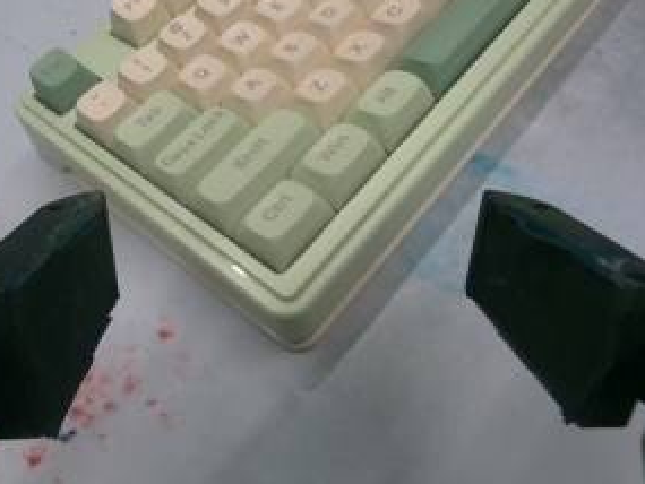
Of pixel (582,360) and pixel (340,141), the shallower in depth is pixel (582,360).
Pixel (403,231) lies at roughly 14.7 centimeters from the camera.
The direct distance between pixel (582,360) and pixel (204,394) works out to 9.3 centimeters.
